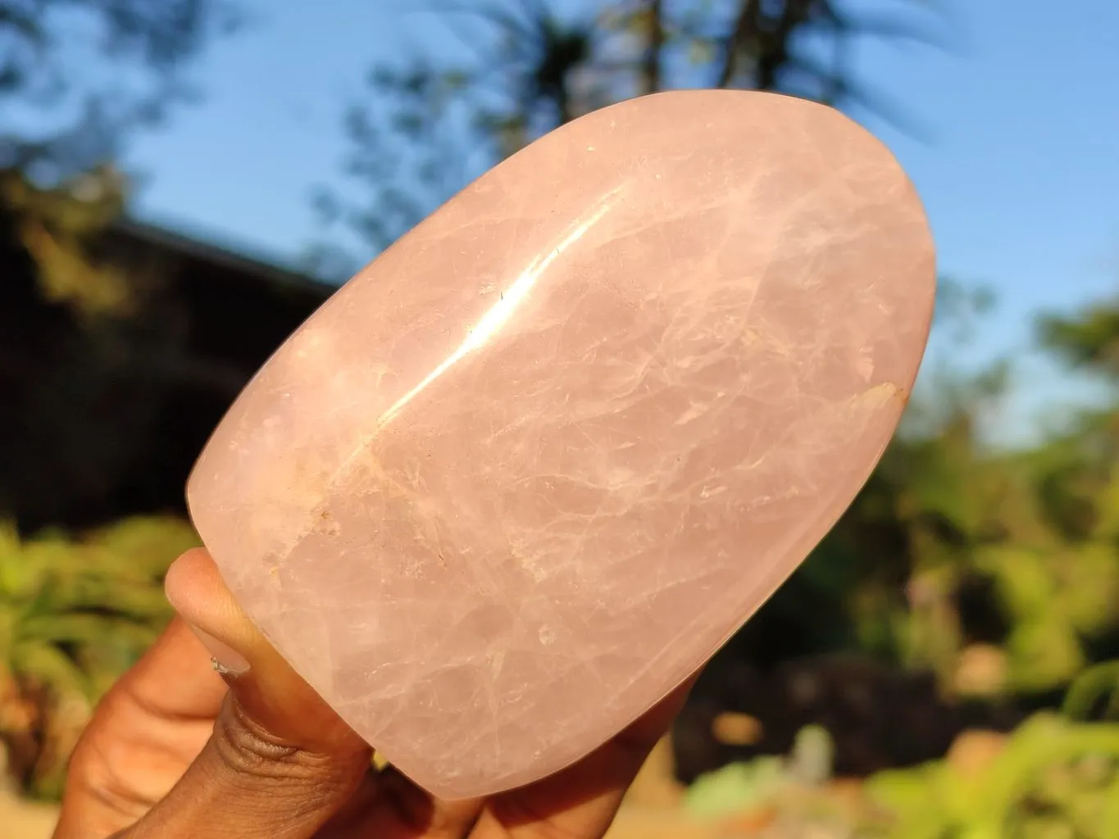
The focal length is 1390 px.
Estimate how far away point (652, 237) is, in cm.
20.3
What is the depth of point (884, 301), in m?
0.21
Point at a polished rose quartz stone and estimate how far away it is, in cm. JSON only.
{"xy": [574, 426], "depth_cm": 20.1}
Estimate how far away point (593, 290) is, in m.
0.20
